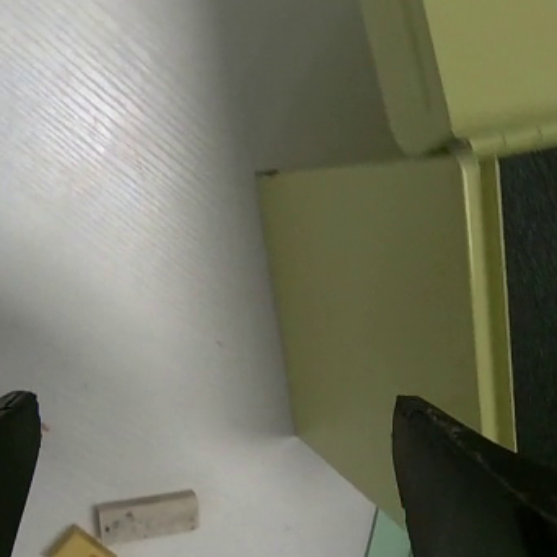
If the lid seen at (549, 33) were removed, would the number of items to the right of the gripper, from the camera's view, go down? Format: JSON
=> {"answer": "yes"}
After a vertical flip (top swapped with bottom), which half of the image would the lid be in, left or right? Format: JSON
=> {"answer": "right"}
